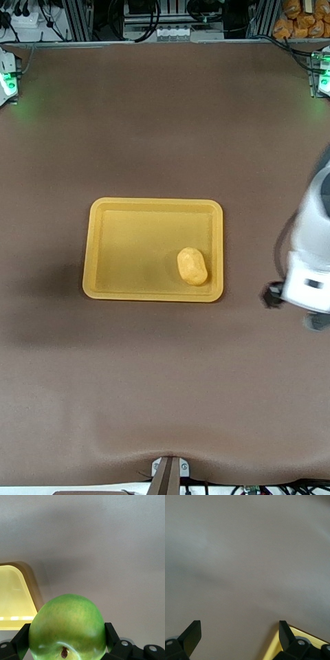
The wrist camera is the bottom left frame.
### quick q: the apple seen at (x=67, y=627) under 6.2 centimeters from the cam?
no

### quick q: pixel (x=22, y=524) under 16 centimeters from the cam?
no

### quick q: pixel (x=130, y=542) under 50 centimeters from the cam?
yes

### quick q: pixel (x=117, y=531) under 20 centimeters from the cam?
no

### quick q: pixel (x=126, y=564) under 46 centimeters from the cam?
yes

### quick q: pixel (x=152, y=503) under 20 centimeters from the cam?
no

